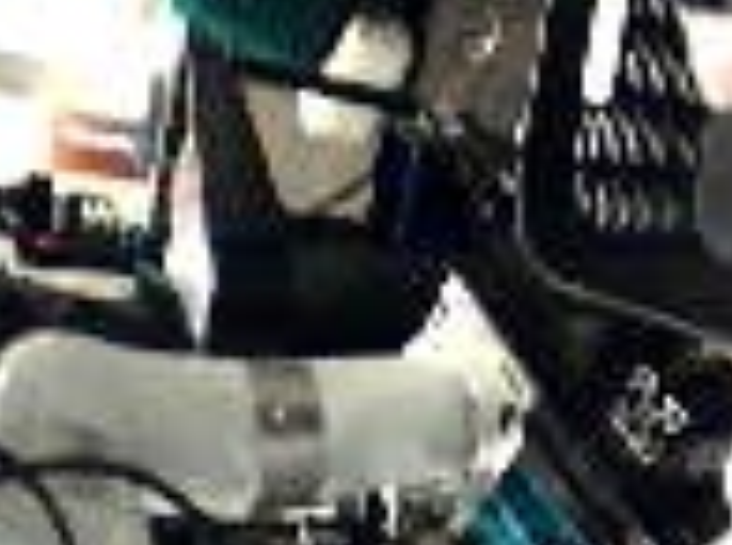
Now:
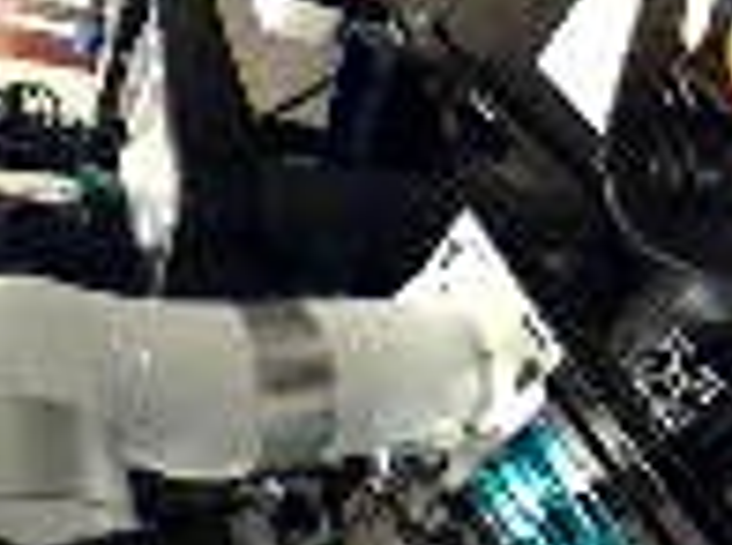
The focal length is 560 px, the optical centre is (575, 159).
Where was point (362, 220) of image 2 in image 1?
[379, 295]
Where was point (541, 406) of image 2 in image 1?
[521, 447]
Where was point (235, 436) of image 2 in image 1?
[240, 469]
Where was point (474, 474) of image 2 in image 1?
[476, 519]
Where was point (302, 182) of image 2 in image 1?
[330, 266]
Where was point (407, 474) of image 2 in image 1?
[417, 520]
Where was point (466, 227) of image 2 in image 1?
[453, 289]
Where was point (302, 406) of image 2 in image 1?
[299, 446]
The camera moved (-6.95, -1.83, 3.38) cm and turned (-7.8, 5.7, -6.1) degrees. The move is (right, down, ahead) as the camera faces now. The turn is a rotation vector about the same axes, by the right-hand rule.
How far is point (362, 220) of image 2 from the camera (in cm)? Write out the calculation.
Match in image 1: (379, 295)
Lens distortion: too large to triangulate
Depth ≈ 54.5 cm
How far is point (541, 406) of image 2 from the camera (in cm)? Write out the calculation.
Match in image 1: (521, 447)
Lens distortion: too large to triangulate
Depth ≈ 34.6 cm
